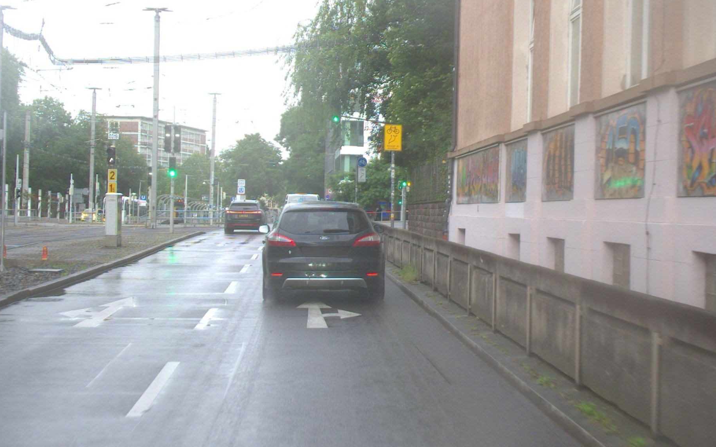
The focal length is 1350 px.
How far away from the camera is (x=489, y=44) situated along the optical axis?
32.4m

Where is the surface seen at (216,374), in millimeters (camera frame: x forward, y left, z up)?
(11391, 1201, -1274)

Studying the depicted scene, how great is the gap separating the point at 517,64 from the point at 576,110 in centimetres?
481

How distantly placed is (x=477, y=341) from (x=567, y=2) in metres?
11.0

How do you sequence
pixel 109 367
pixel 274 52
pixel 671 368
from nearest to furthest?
pixel 671 368 → pixel 109 367 → pixel 274 52

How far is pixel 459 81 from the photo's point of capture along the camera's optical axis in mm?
38549

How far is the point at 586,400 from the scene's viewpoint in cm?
945

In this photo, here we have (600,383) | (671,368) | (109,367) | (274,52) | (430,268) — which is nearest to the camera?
(671,368)

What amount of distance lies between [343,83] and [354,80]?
1.44 feet

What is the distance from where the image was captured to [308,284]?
18.7 m

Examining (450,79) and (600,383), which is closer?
(600,383)

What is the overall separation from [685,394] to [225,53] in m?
41.0

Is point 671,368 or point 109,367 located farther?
point 109,367

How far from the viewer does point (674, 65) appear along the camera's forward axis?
15.5 m

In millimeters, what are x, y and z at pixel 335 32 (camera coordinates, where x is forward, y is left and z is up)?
(54596, 886, 7691)

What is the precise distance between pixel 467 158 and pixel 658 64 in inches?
693

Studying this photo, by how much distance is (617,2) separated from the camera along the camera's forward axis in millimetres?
19156

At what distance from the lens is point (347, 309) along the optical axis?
18.2 meters

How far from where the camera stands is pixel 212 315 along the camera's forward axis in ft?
56.5

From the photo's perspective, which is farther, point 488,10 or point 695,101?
point 488,10

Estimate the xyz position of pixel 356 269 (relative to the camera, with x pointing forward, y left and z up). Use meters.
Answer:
(18.72, 0.01, -0.63)

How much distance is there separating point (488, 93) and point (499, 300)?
709 inches

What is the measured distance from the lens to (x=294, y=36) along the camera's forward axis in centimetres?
5609
